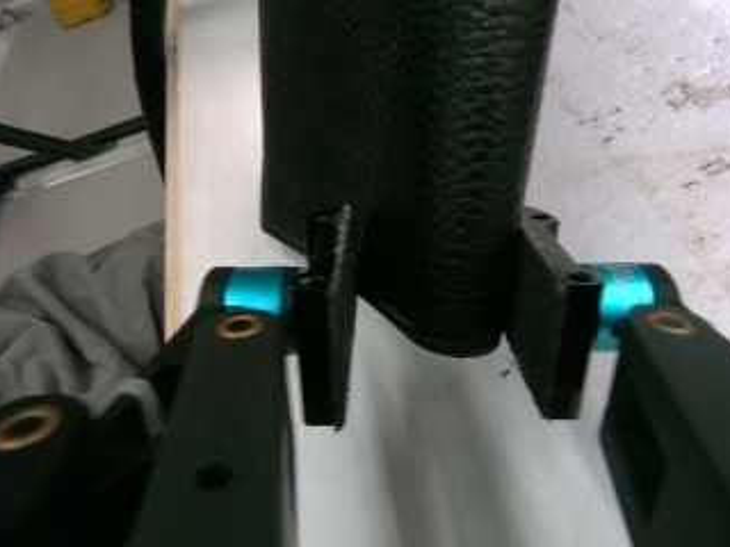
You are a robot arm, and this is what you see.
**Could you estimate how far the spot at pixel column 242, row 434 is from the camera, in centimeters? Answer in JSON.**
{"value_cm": 5.4}

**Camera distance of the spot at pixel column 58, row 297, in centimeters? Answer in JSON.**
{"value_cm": 31.3}

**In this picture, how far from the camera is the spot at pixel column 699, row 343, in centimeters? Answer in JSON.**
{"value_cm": 6.7}

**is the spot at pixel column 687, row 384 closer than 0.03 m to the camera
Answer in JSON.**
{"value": false}

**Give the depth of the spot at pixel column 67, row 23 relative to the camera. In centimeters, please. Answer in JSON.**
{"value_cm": 204.9}

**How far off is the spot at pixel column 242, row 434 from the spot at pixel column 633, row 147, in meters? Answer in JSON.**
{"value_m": 0.140}

